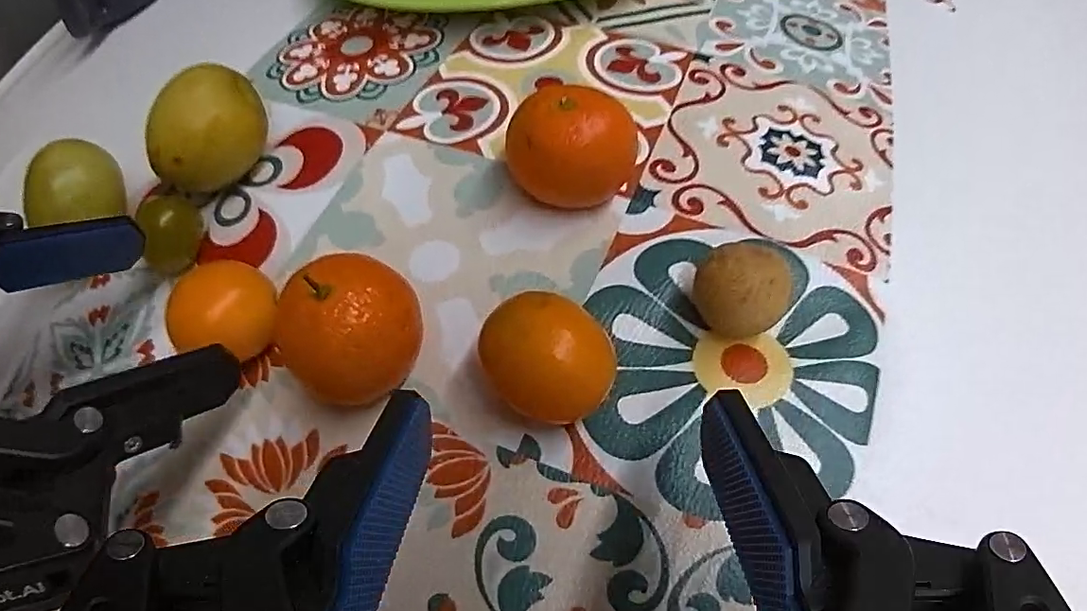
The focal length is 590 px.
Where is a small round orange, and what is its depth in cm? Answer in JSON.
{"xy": [546, 356], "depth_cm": 13.3}
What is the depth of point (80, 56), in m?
0.284
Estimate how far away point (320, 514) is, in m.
0.078
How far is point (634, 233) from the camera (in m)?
0.185
